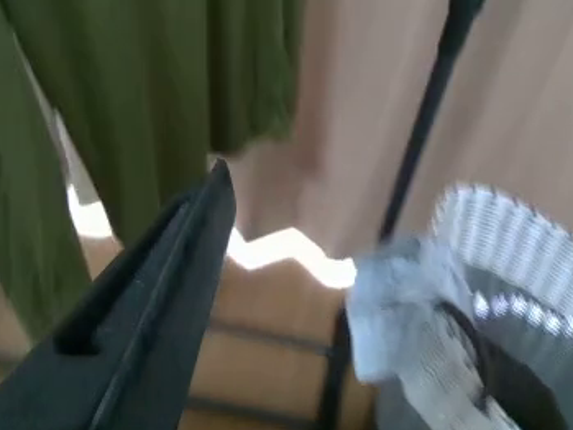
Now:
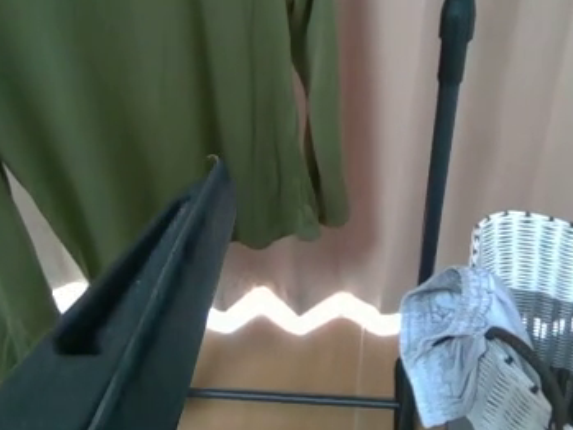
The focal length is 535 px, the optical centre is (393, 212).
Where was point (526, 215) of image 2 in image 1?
[492, 197]
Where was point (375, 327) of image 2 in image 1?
[322, 272]
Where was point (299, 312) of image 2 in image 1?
[248, 238]
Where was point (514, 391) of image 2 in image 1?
[450, 362]
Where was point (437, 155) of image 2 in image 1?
[422, 122]
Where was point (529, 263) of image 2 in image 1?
[487, 243]
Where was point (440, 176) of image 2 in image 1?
[421, 143]
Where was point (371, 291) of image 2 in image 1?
[325, 235]
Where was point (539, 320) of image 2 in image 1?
[484, 298]
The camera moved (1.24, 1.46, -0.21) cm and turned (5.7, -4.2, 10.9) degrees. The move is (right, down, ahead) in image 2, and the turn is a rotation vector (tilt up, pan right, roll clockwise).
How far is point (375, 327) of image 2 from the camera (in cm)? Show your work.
Same point in image 1: (322, 272)
Lens distortion: small
Without the rotation = (322, 272) rotated by (-5.7, 4.2, -10.9) degrees = (378, 335)
Parallax in y = 335 − 327 = 8 px, too small to triangulate
Depth ≈ 113.7 cm
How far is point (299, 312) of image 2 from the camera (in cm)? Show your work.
Same point in image 1: (248, 238)
Lens distortion: small
Without the rotation = (248, 238) rotated by (-5.7, 4.2, -10.9) degrees = (300, 314)
Parallax in y = 314 − 312 = 2 px, too small to triangulate
Depth ≈ 114.5 cm
